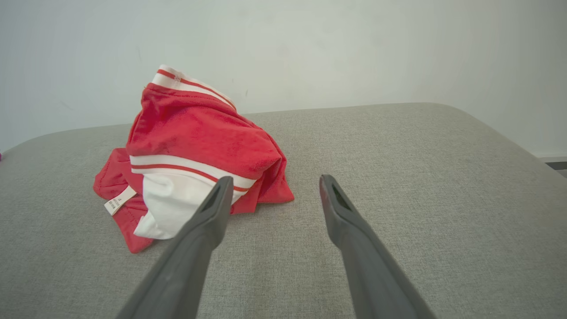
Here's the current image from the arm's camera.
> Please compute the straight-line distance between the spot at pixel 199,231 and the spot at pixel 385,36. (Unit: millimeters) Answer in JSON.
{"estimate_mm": 620}
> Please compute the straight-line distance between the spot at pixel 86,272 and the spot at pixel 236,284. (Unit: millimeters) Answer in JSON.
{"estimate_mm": 152}
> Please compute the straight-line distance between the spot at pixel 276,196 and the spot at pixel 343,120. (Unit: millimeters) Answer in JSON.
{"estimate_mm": 236}
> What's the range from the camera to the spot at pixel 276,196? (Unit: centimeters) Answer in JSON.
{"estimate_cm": 22.2}
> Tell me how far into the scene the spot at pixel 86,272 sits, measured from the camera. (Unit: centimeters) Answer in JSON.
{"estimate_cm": 20.1}
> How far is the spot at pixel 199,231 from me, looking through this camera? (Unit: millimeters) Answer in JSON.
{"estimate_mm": 77}
